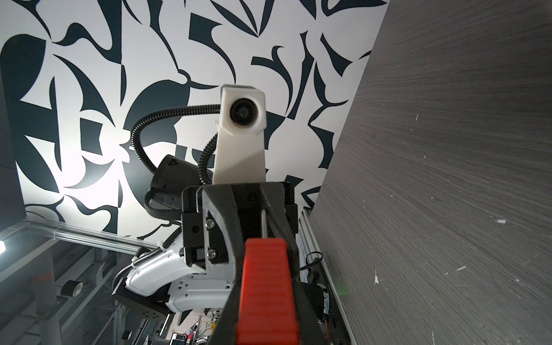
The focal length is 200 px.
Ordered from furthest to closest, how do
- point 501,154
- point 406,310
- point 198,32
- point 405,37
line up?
point 198,32, point 405,37, point 406,310, point 501,154

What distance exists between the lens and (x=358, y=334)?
0.330 meters

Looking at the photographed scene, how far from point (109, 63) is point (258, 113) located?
61.0cm

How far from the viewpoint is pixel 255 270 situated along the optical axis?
0.079 m

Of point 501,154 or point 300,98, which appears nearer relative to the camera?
point 501,154

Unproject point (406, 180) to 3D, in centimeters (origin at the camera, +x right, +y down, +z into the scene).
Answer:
(19.6, 1.2, 31.4)

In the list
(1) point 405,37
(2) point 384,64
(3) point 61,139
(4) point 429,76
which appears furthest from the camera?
(3) point 61,139

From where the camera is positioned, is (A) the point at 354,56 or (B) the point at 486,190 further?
(A) the point at 354,56

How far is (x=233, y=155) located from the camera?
0.162m

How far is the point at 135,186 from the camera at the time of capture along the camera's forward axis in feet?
2.095

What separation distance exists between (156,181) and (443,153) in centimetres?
35.0

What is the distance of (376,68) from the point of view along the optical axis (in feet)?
1.554

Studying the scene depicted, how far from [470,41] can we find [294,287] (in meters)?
0.363

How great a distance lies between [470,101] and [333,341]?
31.3 centimetres

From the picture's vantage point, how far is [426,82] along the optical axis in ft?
1.059

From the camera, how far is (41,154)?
580 mm

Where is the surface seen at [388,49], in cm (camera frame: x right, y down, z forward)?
(23.7, -24.3, 44.2)

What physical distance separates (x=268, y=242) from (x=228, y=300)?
0.090ft

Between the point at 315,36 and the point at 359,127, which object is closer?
the point at 359,127

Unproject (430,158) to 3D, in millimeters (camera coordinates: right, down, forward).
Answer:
(209, -18, 284)

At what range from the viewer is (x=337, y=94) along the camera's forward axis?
1.994ft

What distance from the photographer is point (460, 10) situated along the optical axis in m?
0.296

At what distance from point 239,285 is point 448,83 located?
0.356 meters
